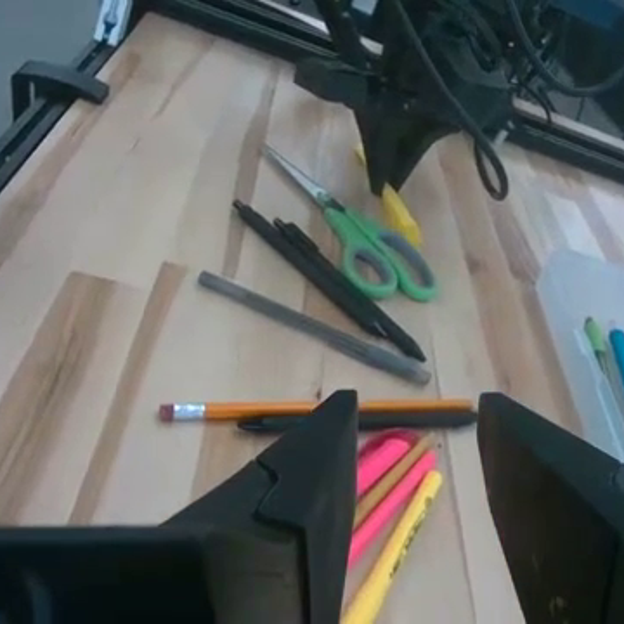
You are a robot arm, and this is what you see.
What forward distance along the tool axis separates the fingertips from the grey pen at pixel (305, 325)? Reply in plain English.
Looks like 21.6 cm.
would 7 cm of forward travel leave the gripper short of the orange pencil at pixel (253, 411)
yes
Checking alignment with the grey pen at pixel (305, 325): does the arm go left or right? Reply in plain English.
Left, I think.
Which way must you shift to be aligned with the orange pencil at pixel (253, 411): left or right? Reply in plain English.
left
